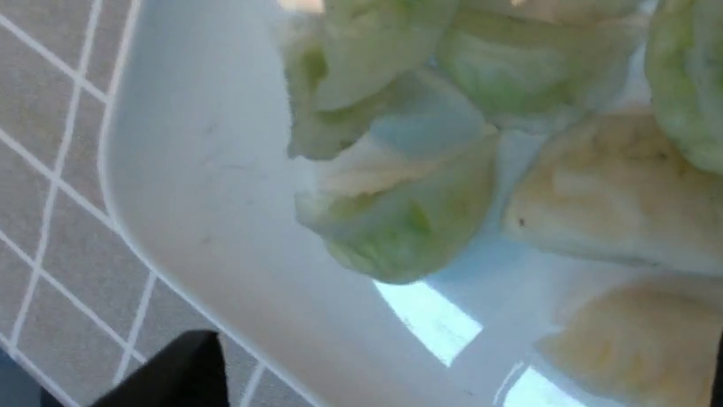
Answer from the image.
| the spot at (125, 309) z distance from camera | 11 inches |
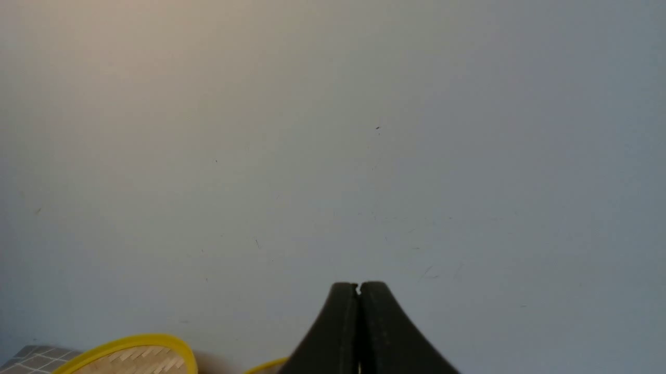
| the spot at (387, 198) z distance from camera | 24 inches |
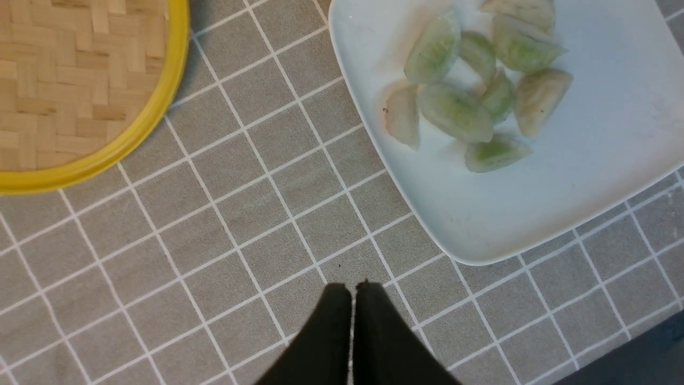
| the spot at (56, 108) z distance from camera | 14 inches |
